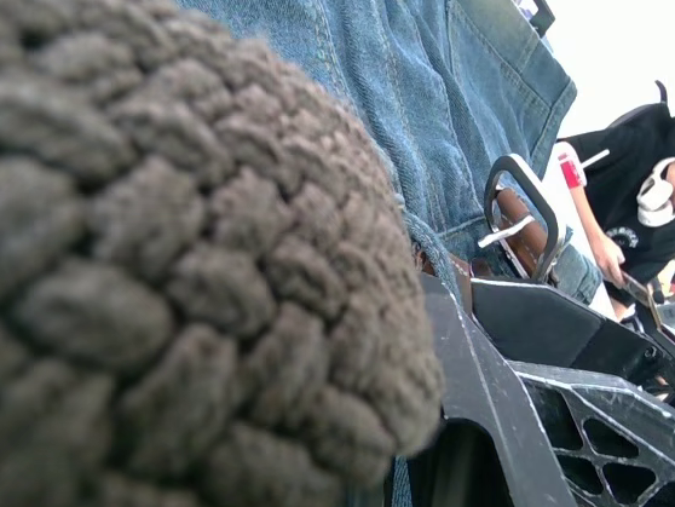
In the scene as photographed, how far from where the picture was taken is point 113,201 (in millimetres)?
43

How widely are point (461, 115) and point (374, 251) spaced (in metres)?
0.183

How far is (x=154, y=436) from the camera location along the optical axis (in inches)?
1.69

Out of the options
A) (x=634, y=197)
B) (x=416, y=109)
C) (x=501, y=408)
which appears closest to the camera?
(x=501, y=408)

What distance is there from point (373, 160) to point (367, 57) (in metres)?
0.116

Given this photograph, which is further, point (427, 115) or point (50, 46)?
point (427, 115)

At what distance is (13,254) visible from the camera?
0.125 feet

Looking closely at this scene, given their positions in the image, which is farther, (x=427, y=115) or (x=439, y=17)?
(x=439, y=17)

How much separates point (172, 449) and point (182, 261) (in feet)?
0.057

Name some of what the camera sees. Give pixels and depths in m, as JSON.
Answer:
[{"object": "person", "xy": [647, 192], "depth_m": 1.184}]

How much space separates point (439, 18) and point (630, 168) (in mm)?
1176

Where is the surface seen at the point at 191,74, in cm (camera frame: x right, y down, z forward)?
(-1.5, -1.9, 5.0)

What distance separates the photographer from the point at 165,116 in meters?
0.047

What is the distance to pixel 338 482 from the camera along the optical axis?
0.176 ft

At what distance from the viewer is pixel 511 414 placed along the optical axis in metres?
0.062

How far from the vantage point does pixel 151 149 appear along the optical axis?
0.046 m

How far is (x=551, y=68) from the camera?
0.385 metres

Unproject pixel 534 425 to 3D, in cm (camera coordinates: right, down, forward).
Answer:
(2.6, 2.3, 6.2)
